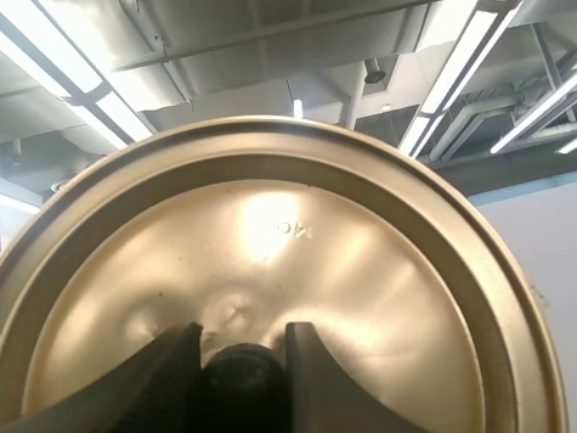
Estimate how far from the lens pixel 439,11 is.
1. 2.28m
2. 1.37m
1.
In this picture, how far from the camera is pixel 188,49?
1. 4.19m
2. 15.59m
3. 2.17m
4. 8.08m
3.
What distance separates pixel 22,122 from the camera?
1. 10.97m
2. 5.21m
3. 23.08m
4. 2.48m
4.
How far back from the lens is pixel 355,93?
1. 1.86m
2. 5.79m
3. 1.05m
4. 3.28m
4.
If I drew a straight line from pixel 355,93 to pixel 439,11, how long would it be?
1. 1.04m
2. 0.54m
3. 2.01m
1.
How far away from the viewer does pixel 15,125 sit?
1. 1.77m
2. 2.50m
2.
Compute the norm of the vector from pixel 188,49 to pixel 185,78.
1. 0.24m
2. 0.15m
3. 0.37m
1.
